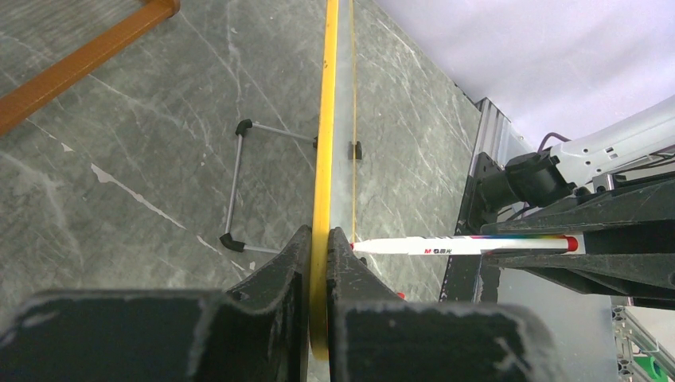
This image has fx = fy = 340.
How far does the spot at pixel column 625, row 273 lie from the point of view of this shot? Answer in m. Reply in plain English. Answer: The depth of the spot at pixel column 625, row 273 is 0.160 m.
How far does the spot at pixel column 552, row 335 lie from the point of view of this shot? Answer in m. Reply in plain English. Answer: The depth of the spot at pixel column 552, row 335 is 0.613 m.
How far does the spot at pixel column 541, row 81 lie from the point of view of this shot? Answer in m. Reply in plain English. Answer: The depth of the spot at pixel column 541, row 81 is 0.734 m.
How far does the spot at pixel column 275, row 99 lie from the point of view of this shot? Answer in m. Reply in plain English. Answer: The depth of the spot at pixel column 275, row 99 is 0.459 m.
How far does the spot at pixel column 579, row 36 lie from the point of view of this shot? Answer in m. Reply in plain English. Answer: The depth of the spot at pixel column 579, row 36 is 0.645 m.
